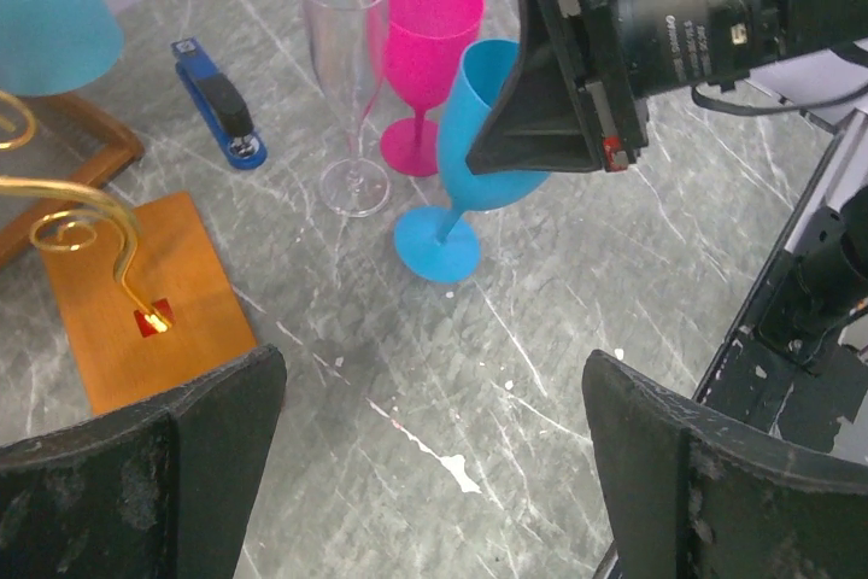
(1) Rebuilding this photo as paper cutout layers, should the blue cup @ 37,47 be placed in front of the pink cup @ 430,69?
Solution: Yes.
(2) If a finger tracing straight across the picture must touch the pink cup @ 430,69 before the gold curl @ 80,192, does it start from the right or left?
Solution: Right.
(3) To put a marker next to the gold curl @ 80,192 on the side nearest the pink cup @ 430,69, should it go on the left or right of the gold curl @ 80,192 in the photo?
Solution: Right.
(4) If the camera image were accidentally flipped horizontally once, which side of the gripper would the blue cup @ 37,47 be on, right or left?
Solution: Right.
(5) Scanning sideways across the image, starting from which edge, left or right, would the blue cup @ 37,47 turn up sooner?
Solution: Left.
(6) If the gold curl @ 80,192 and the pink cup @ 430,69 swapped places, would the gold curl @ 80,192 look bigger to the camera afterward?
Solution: No.
